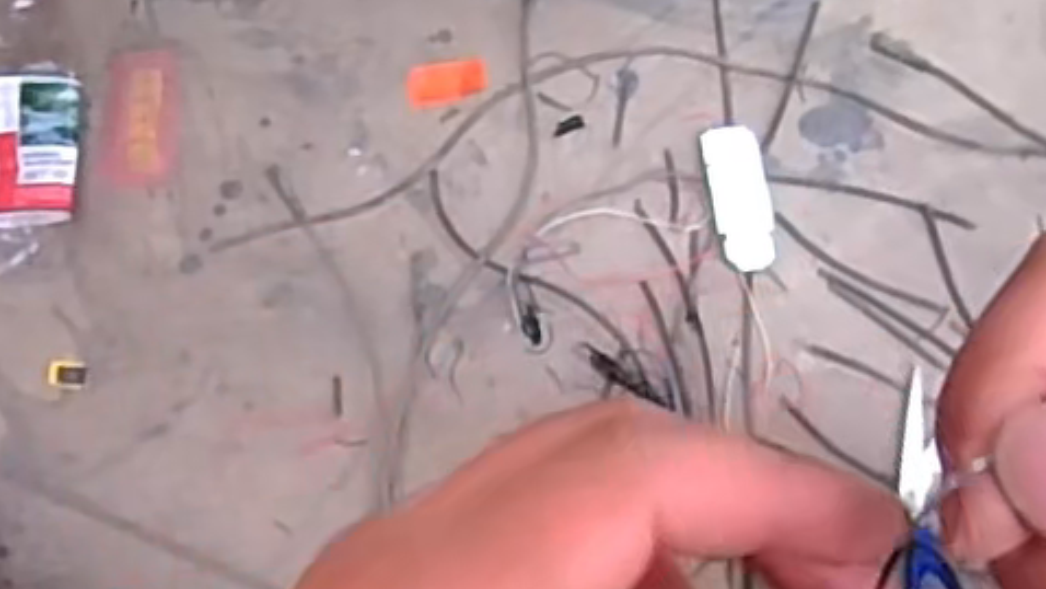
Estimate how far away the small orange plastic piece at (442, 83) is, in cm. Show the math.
Endpoints: (406, 89), (488, 78)
Real size ≈ 5.3 cm
Size in the image = √((488 − 406)² + (89 − 78)²) = 83 px
Focal length ≈ 1260 px
Depth = focal length × real size / size in the image = 1260 × 5.3 / 83 = 80.5 cm
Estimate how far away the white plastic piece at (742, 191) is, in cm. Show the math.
Endpoints: (724, 125), (753, 275)
Real size ≈ 9.5 cm
Size in the image = √((753 − 724)² + (275 − 125)²) = 153 px
Depth = focal length × real size / size in the image = 1260 × 9.5 / 153 = 78.2 cm
